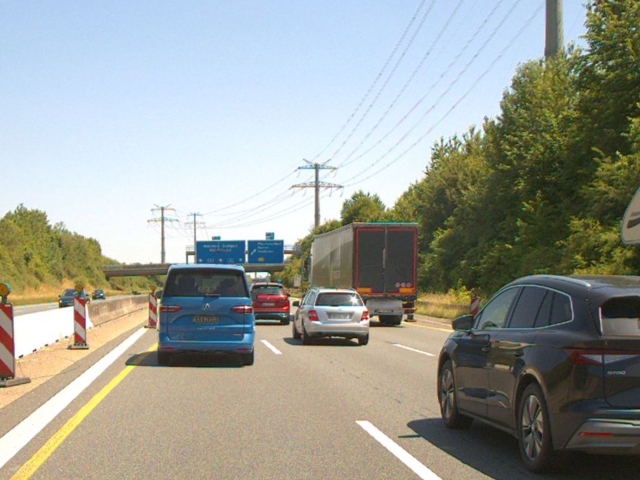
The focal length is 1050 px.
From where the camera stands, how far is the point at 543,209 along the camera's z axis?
5458cm

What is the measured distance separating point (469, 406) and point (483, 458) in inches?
58.7

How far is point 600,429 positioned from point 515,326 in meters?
1.91

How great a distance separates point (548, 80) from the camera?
68.6 metres

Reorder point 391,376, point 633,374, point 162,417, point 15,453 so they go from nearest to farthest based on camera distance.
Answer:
point 633,374 < point 15,453 < point 162,417 < point 391,376

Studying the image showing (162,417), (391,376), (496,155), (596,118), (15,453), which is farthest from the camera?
(496,155)

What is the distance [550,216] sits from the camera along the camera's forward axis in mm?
55494

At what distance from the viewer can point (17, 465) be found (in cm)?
849

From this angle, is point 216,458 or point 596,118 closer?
point 216,458

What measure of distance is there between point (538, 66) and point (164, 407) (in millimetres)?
65400

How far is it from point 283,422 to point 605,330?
4.32m

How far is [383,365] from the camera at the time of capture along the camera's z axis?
20.0 m

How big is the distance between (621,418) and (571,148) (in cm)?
4946

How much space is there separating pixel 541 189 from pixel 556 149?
7.25 ft

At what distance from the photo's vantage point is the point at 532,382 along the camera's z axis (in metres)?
8.98

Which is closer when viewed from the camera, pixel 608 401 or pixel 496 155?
pixel 608 401

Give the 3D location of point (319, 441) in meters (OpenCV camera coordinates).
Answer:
(-0.01, 1.90, 10.32)

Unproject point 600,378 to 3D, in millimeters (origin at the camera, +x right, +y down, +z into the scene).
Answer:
(2098, 996, 8074)

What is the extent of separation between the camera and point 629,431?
25.1 ft

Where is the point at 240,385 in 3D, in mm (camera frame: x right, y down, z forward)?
(-1226, 2131, 16009)

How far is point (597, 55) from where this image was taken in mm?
47865

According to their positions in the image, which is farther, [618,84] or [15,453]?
[618,84]

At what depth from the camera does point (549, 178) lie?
57694mm
